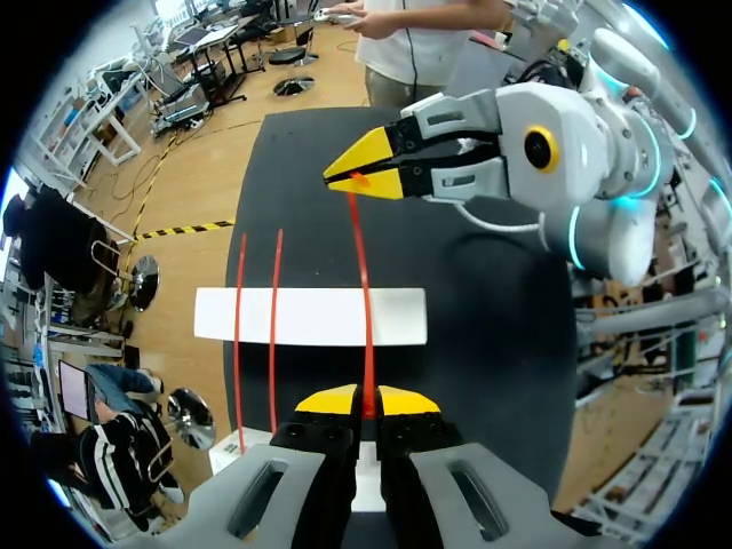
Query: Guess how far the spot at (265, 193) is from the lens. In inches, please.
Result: 15.8 inches
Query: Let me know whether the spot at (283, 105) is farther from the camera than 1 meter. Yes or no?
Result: yes
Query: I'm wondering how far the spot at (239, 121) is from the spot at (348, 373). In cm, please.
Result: 205.0 centimeters
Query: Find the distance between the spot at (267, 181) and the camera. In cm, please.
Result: 40.7 centimeters
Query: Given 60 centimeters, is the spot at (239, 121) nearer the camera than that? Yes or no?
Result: no
